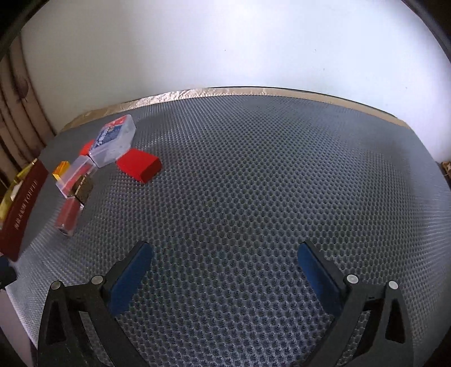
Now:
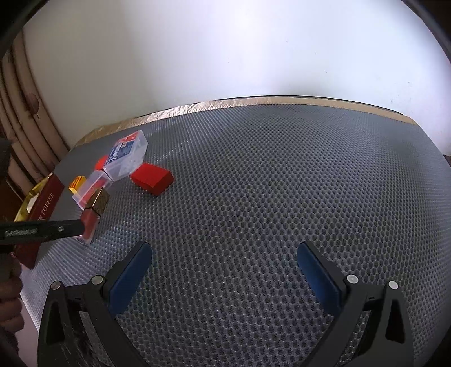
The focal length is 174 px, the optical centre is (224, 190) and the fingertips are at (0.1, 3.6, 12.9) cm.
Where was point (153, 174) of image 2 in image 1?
[140, 161]
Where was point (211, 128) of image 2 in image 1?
[203, 116]
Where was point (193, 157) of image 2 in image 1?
[183, 144]
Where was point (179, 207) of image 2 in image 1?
[168, 196]
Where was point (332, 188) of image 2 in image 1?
[328, 184]
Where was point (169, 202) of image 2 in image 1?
[157, 191]
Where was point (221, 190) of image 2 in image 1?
[213, 179]
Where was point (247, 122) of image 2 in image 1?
[241, 112]
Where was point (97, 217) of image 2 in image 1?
[80, 206]
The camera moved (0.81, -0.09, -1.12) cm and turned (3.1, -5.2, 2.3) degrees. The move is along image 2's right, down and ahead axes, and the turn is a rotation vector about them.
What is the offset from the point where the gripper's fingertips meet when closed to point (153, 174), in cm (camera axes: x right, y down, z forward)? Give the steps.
In image 1: (140, 161)
Lens distortion: small
Without the rotation = (140, 161) rotated by (-3.1, 5.2, -2.3) degrees = (158, 174)
Shift in x = 158 - 153 = 5 px, too small to triangulate
Depth ≈ 20.7 cm
Right of the camera ≈ -9.0 cm
Down from the camera ≈ -1.9 cm
From the fingertips = (right, down, depth) - fingertips = (-9.0, -1.9, 20.7) - (0.1, 3.6, 12.9) = (-9.1, -5.5, 7.8) cm
Between the fingers? no
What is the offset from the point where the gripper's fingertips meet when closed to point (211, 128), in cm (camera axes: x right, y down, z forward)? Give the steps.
In image 1: (203, 116)
Lens distortion: small
Without the rotation = (203, 116) rotated by (-3.1, 5.2, -2.3) degrees = (216, 128)
Shift in x = 216 - 211 = 5 px, too small to triangulate
Depth ≈ 29.7 cm
Right of the camera ≈ -2.2 cm
Down from the camera ≈ -10.9 cm
From the fingertips = (right, down, depth) - fingertips = (-2.2, -10.9, 29.7) - (0.1, 3.6, 12.9) = (-2.3, -14.5, 16.8) cm
Between the fingers? no
